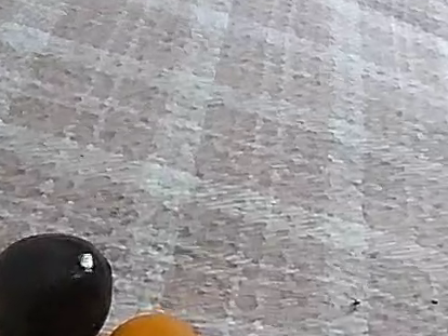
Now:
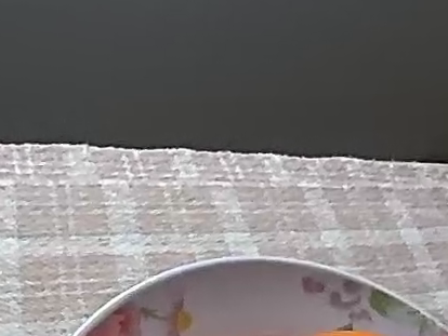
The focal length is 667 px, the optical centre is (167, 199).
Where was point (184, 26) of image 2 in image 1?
out of view
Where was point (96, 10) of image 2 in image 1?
out of view
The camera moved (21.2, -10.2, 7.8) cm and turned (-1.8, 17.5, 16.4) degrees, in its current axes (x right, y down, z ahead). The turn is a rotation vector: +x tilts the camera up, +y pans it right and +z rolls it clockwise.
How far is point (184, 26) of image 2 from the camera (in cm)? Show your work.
Same point in image 1: out of view, so can't triangulate
Estimated depth ≈ 58.5 cm
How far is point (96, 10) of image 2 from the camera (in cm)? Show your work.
Same point in image 1: out of view, so can't triangulate
Estimated depth ≈ 55.0 cm
